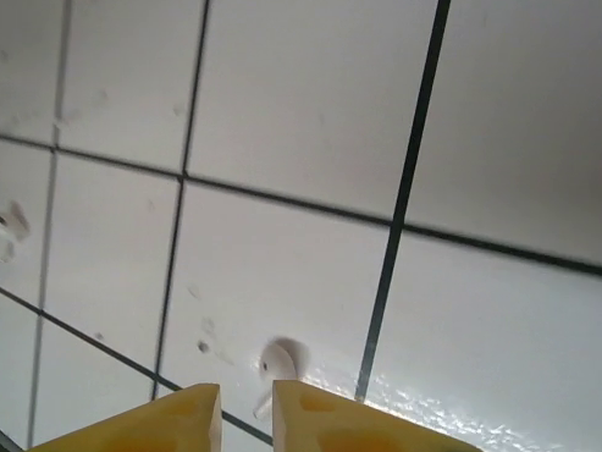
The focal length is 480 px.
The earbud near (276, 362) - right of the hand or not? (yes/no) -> yes
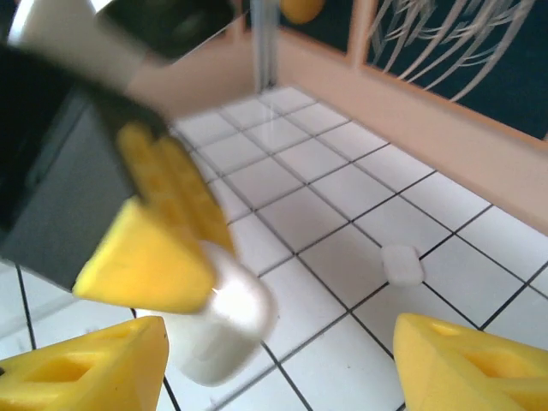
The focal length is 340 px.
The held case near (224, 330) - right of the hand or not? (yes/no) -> no
